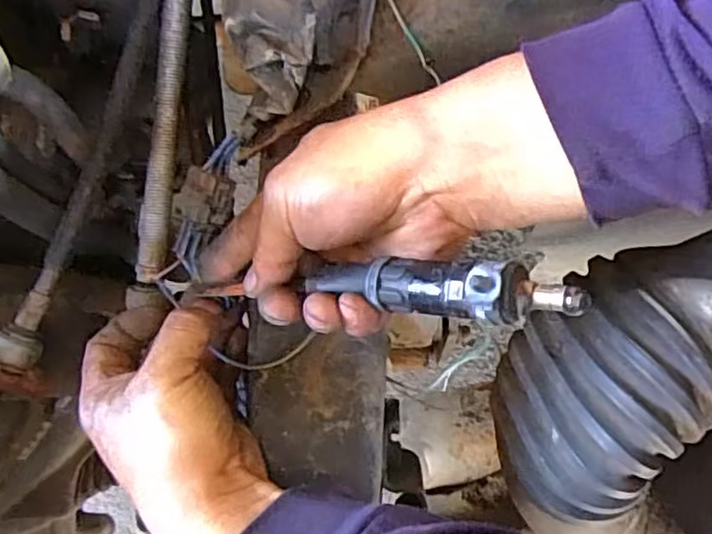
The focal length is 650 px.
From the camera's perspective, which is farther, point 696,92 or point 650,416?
point 650,416

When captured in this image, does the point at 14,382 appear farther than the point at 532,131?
Yes

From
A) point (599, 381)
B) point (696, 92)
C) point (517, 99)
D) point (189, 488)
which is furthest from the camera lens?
point (599, 381)

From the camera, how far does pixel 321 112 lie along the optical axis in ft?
1.186

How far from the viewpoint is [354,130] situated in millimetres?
275

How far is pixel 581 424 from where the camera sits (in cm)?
33.4

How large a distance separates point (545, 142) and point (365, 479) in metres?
0.197

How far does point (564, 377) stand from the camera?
35.1 centimetres

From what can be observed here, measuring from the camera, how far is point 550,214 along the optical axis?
27.1 cm

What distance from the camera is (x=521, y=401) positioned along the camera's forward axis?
37.8 centimetres

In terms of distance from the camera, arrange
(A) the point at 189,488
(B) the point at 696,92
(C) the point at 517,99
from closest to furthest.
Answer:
(B) the point at 696,92, (C) the point at 517,99, (A) the point at 189,488

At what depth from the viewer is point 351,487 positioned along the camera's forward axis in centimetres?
34.1

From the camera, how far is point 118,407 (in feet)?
1.037

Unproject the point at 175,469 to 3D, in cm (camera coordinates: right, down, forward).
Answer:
(-8.1, 9.1, 29.4)

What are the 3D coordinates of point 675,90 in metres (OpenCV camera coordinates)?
(0.112, -0.062, 0.227)

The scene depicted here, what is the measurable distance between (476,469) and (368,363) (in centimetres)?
26.1

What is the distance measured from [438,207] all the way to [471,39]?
0.110 metres

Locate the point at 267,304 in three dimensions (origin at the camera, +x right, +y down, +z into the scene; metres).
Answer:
(-0.040, 0.017, 0.299)

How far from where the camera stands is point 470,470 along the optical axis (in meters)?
0.562

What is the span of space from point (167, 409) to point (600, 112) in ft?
0.733

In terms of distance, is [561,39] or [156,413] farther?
[156,413]

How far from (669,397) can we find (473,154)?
0.517ft

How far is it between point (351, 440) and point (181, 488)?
3.73 inches
